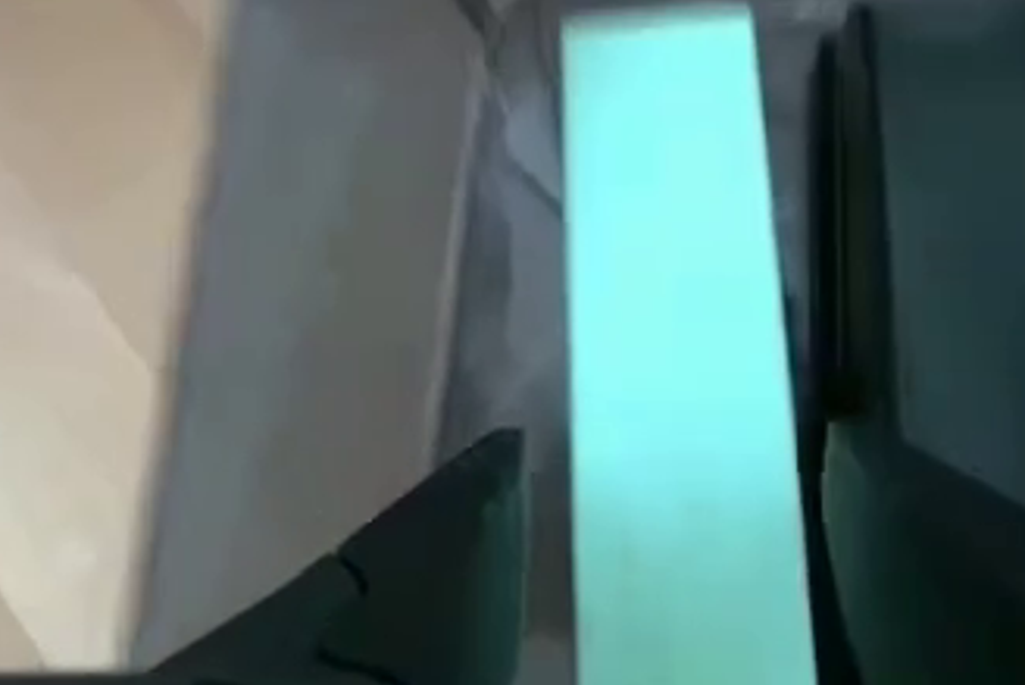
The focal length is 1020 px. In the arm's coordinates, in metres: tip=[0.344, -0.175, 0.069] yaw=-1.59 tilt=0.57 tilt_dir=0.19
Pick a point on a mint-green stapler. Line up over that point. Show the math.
Mint-green stapler: pixel (660, 411)
Spot straight below the gripper: (677, 465)
Offset right in the picture ≈ -0.002 m
Offset up in the picture ≈ 0.006 m
Picture right, in the arm's axes = (cos(yaw), sin(yaw)) = (cos(-1.59), sin(-1.59)) = (-0.019, -1.000)
Picture up, in the arm's axes = (-sin(yaw), cos(yaw)) = (1.000, -0.019)
Move = offset right × picture right + offset up × picture up = -0.002 × (-0.019, -1.000) + 0.006 × (1.000, -0.019) = (0.006, 0.002) m
New position = tip + move = (0.344, -0.175) + (0.006, 0.002) = (0.350, -0.173) m
Distance to move = √(0.006² + 0.002²) = 0.006 m
Lined up before the move (within 0.02 m)? 0.006 < 0.02, so yes
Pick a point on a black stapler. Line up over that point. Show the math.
Black stapler: pixel (995, 254)
Spot straight below the gripper: (677, 465)
Offset right in the picture ≈ 0.039 m
Offset up in the picture ≈ 0.025 m
Picture right, in the arm's axes = (cos(yaw), sin(yaw)) = (cos(-1.59), sin(-1.59)) = (-0.019, -1.000)
Picture up, in the arm's axes = (-sin(yaw), cos(yaw)) = (1.000, -0.019)
Move = offset right × picture right + offset up × picture up = 0.039 × (-0.019, -1.000) + 0.025 × (1.000, -0.019) = (0.024, -0.039) m
New position = tip + move = (0.344, -0.175) + (0.024, -0.039) = (0.368, -0.214) m
Distance to move = √(0.024² + (-0.039)²) = 0.046 m
Lined up before the move (within 0.02 m)? 0.046 ≥ 0.02, so no
